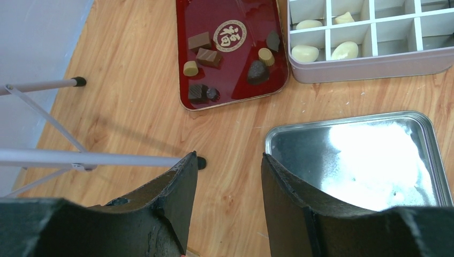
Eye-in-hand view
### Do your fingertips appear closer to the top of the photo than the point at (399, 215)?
yes

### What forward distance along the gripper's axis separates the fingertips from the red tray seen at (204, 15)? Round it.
about 13 inches

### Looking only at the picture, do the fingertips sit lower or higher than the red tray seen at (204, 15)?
lower

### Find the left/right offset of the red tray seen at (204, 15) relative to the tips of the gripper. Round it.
left 2 inches

